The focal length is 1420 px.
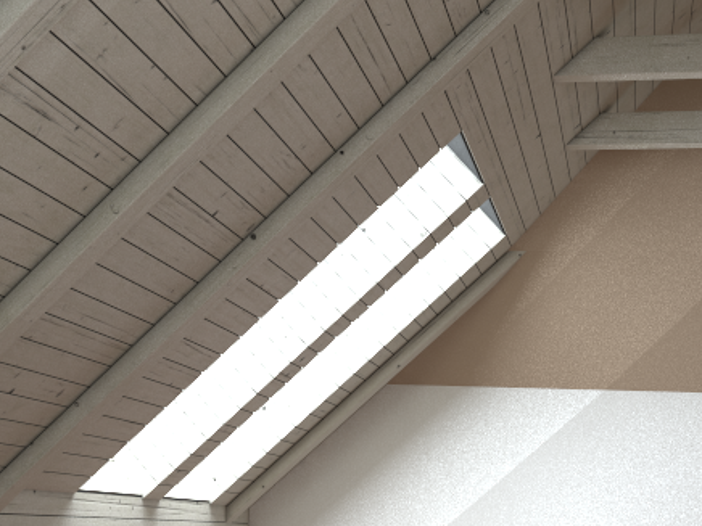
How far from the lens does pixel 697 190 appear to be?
4.38 meters

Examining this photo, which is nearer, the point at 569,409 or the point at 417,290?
the point at 417,290

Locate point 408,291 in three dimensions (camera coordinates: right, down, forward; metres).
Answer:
(0.17, 0.09, 4.42)

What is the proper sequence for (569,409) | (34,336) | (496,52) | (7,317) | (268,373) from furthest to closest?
(569,409), (268,373), (496,52), (34,336), (7,317)

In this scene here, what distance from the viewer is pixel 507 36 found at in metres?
3.05

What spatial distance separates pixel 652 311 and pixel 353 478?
1123mm

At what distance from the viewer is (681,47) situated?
3.44 meters

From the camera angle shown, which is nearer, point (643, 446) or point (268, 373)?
point (268, 373)

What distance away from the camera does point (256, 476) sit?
4580 mm

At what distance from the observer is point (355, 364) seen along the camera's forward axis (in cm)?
441

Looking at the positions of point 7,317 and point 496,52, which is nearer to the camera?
point 7,317

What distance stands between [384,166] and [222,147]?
0.74 meters

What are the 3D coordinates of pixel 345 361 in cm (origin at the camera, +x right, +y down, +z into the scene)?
(-2, 30, 442)

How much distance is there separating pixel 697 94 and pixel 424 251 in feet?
3.19

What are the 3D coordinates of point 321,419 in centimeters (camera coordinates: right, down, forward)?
(-9, 50, 458)

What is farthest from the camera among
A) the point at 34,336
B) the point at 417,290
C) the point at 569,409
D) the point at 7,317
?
the point at 569,409

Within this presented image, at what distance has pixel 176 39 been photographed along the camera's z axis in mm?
2072

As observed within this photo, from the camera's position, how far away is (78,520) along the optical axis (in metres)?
3.36

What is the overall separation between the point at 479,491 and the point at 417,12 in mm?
2454

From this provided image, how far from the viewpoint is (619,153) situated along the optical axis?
438 cm

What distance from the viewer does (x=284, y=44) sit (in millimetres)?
2259

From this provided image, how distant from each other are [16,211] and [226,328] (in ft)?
3.74

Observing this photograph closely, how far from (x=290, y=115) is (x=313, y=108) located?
65mm
